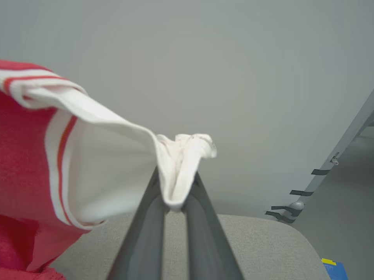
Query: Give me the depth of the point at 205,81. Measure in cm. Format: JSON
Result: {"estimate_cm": 40.5}
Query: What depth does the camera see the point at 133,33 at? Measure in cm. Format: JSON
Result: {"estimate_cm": 33.9}
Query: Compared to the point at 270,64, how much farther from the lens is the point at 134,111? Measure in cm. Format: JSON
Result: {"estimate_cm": 6.7}
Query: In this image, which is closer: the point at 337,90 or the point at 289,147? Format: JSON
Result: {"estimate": "point at 337,90"}
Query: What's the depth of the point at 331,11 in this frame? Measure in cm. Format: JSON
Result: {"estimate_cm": 32.9}
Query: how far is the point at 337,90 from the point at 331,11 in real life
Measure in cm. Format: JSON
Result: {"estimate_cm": 15.7}
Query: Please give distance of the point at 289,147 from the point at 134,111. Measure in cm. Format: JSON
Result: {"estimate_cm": 39.9}
